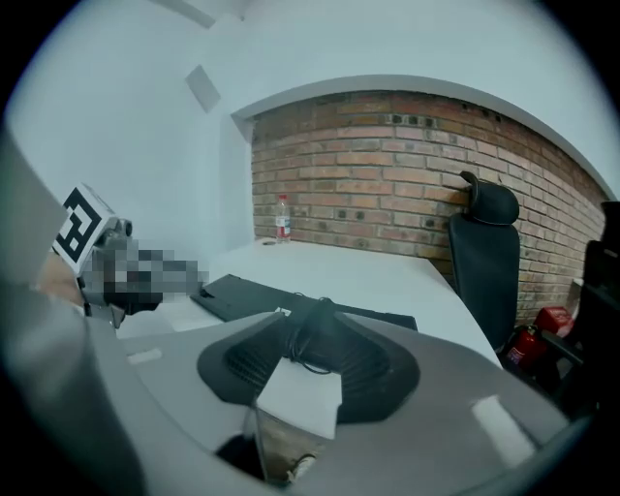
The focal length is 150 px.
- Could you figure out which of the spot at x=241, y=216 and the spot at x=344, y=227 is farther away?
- the spot at x=241, y=216
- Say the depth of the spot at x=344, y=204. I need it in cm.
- 60.3 centimeters
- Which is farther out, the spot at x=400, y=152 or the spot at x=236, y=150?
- the spot at x=236, y=150
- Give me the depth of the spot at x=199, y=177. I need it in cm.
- 52.5 centimeters
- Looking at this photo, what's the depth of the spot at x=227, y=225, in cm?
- 68.1 centimeters
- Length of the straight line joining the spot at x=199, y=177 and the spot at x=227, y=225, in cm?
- 26.1 centimeters
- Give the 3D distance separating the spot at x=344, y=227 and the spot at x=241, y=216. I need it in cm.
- 53.8 centimeters
